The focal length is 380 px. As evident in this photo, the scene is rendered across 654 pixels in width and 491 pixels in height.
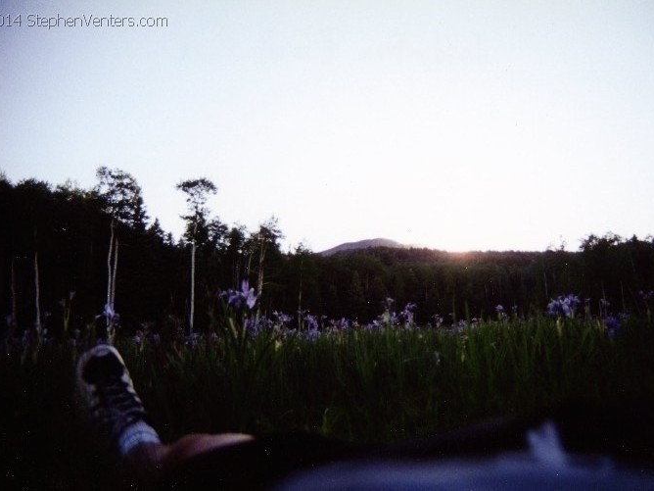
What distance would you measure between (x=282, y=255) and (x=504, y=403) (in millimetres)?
3320

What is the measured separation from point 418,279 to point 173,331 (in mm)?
4570

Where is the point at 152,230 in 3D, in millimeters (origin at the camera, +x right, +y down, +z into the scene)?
(-2139, -178, 4658)

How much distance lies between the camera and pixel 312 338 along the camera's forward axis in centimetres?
378

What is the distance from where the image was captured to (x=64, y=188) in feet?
14.2

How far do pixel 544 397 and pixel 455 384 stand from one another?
0.47 metres

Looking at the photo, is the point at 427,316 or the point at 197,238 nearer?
the point at 197,238

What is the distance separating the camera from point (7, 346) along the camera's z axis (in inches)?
95.8

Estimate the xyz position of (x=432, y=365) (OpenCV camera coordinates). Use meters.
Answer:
(0.66, 0.76, 2.41)

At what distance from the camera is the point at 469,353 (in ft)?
7.71

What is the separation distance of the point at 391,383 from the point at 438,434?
1.35 m

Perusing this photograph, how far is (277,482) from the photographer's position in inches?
30.9

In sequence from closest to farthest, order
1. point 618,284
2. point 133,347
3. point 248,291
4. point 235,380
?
point 235,380 → point 248,291 → point 133,347 → point 618,284

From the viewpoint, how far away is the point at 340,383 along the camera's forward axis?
2.25 metres

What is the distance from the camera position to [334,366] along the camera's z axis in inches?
97.1

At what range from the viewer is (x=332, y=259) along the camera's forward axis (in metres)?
6.78

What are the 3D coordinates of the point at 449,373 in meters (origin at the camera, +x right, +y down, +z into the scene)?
(0.74, 0.78, 2.31)

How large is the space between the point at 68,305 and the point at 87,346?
775 mm

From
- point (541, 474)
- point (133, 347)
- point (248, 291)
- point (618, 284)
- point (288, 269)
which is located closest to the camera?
point (541, 474)

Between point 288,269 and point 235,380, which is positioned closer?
point 235,380

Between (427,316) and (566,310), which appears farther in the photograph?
(427,316)

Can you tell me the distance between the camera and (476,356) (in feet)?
7.47

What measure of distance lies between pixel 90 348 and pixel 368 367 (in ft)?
5.13
